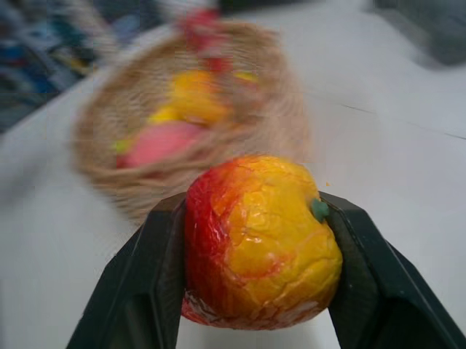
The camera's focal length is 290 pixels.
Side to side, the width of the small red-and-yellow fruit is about 0.039 meters.
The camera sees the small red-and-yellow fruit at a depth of 0.065 meters.
